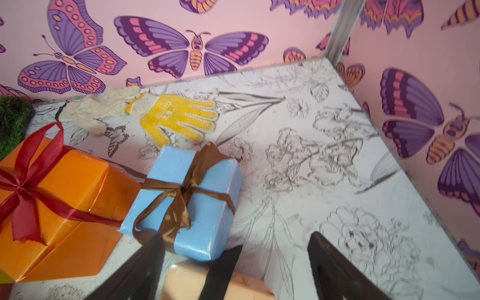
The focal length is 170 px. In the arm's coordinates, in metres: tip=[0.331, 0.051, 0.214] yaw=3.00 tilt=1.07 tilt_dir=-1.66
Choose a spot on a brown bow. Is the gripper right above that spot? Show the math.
Brown bow: pixel (181, 192)
Where the gripper would land: (248, 261)
Offset right in the picture ≈ -0.085 m
Offset up in the picture ≈ 0.069 m
Picture right, in the arm's axes = (cos(yaw), sin(yaw)) = (cos(3.00), sin(3.00)) = (-0.990, 0.141)
Picture up, in the arm's axes = (-sin(yaw), cos(yaw)) = (-0.141, -0.990)
Move = offset right × picture right + offset up × picture up = -0.085 × (-0.990, 0.141) + 0.069 × (-0.141, -0.990) = (0.074, -0.080) m
Target = tip + move = (0.331, 0.051) + (0.074, -0.080) = (0.405, -0.029) m
Length of the move = √(0.074² + (-0.080)²) = 0.109 m
Lined up (within 0.02 m)? 0.109 ≥ 0.02, so no
